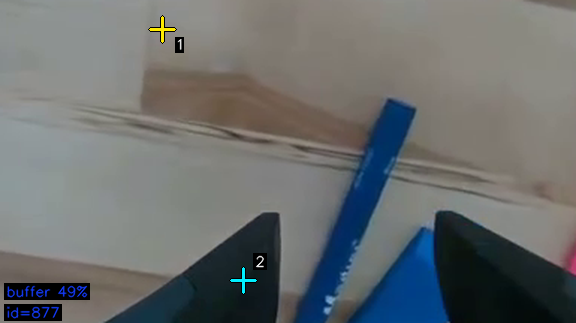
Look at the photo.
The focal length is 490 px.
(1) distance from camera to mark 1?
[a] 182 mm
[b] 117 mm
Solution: b
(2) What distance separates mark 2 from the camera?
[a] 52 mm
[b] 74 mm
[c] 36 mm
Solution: b
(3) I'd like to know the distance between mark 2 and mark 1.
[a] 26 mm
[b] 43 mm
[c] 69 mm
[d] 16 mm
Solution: c
